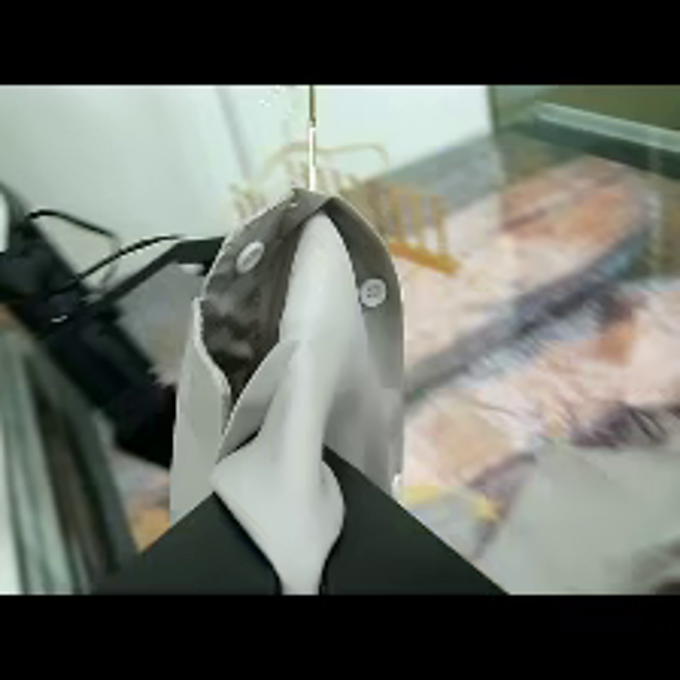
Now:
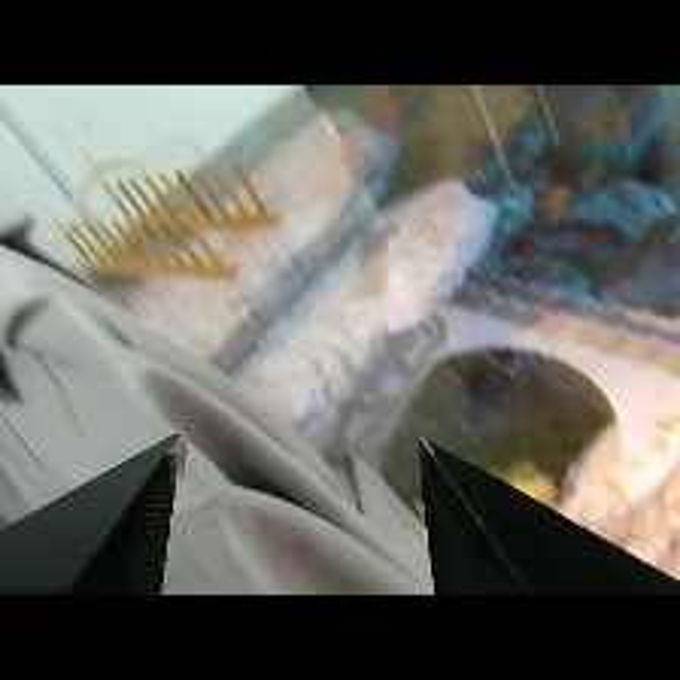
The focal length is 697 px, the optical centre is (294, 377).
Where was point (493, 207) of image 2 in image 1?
out of view
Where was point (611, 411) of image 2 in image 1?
out of view
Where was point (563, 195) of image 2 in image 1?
out of view
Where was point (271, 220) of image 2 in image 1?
[450, 262]
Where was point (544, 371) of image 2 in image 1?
out of view
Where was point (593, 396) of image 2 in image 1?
out of view
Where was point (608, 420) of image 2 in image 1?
out of view
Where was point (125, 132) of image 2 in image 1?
[325, 121]
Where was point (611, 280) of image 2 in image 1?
out of view
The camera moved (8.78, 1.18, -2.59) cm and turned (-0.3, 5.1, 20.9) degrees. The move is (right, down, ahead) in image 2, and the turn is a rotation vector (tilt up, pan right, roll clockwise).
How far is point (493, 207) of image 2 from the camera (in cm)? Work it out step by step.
Same point in image 1: out of view, so can't triangulate
Depth ≈ 71.8 cm
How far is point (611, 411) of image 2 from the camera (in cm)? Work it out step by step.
Same point in image 1: out of view, so can't triangulate
Depth ≈ 48.0 cm
